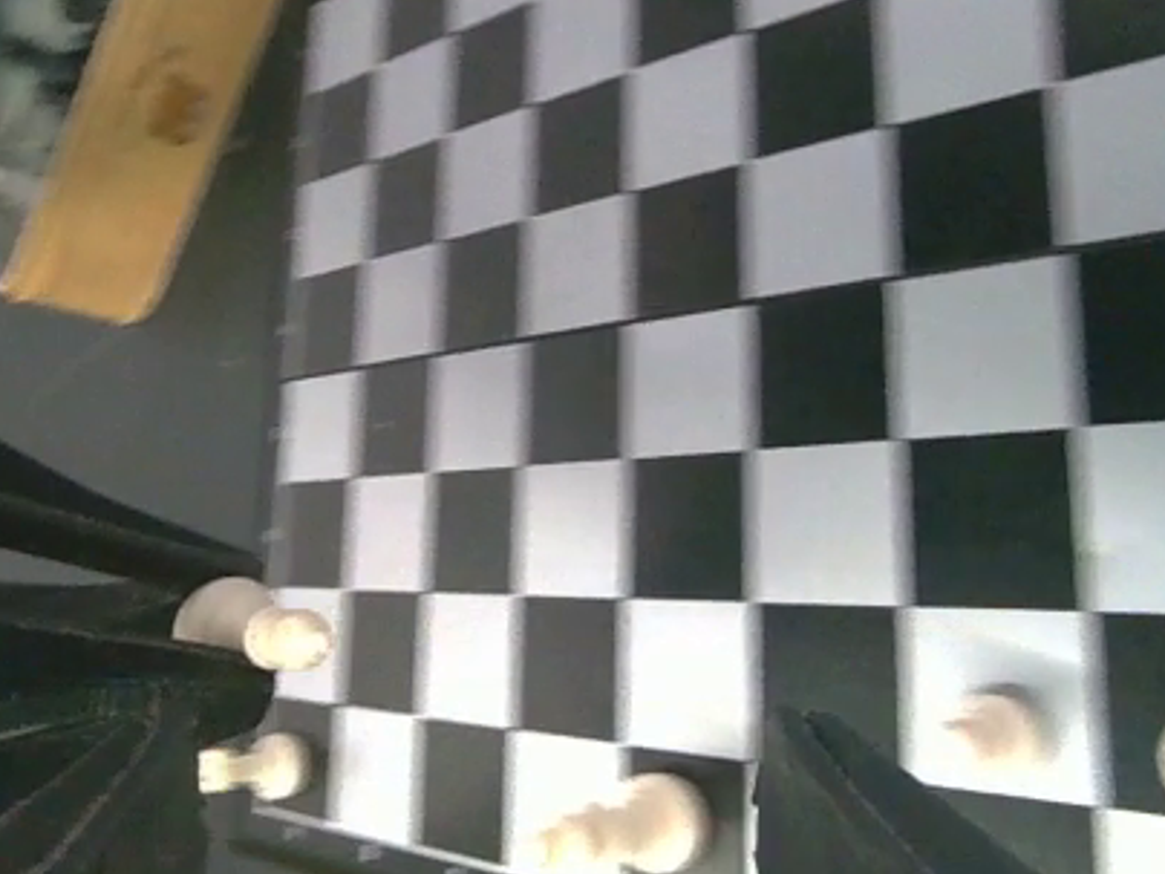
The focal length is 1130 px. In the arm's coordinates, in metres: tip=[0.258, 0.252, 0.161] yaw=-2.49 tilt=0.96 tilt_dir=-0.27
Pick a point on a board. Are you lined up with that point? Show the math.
Board: at (800, 307)
Going straight down, the gripper lands at: (999, 723)
Error right in the picture ≈ -0.030 m
Error up in the picture ≈ 0.082 m
Picture right, in the arm's axes = (cos(yaw), sin(yaw)) = (cos(-2.49), sin(-2.49)) = (-0.795, -0.606)
Picture up, in the arm's axes = (-sin(yaw), cos(yaw)) = (0.606, -0.795)
Move = error right * picture right + error up * picture up = -0.030 * (-0.795, -0.606) + 0.082 * (0.606, -0.795) = (0.074, -0.047) m
Target = tip + move = (0.258, 0.252) + (0.074, -0.047) = (0.332, 0.205) m
Distance to move = sqrt(0.074^2 + (-0.047)^2) = 0.088 m
Lined up (within 0.02 m)? 0.088 >= 0.02, so no
